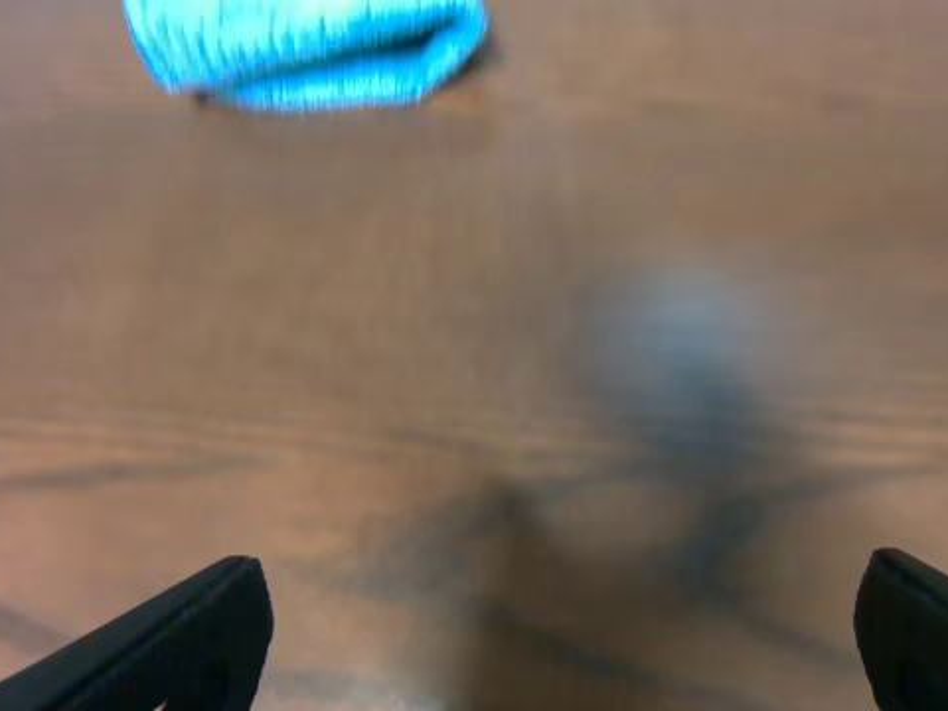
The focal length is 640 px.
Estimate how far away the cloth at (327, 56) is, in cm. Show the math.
Real size: about 14.9 cm
Opposite edges: (141, 56), (471, 56)
Apparent size = 471 - 141 = 330 px
Distance = focal length * real size / apparent size = 640 * 14.9 / 330 = 28.9 cm
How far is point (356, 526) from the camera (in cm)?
21.9
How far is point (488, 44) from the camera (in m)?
0.342
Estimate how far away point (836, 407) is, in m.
0.235
